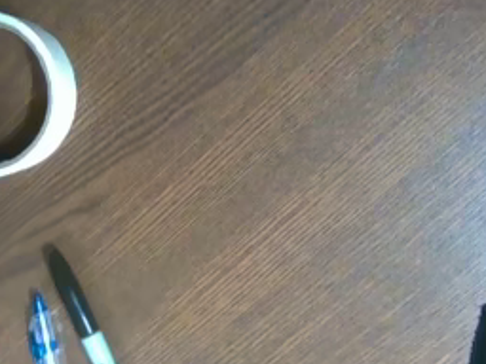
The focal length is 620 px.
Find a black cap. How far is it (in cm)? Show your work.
Position in the image: (59, 266)
Opposite edges: (48, 244), (89, 334)
Size in pixels = √((89 - 48)² + (334 - 244)²) = 99 px
Real size ≈ 5.5 cm
Depth = focal length · real size / size in pixels = 620 · 5.5 / 99 = 34.4 cm
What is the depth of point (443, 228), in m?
0.316
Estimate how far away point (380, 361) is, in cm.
32.5
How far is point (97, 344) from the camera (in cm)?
34.1
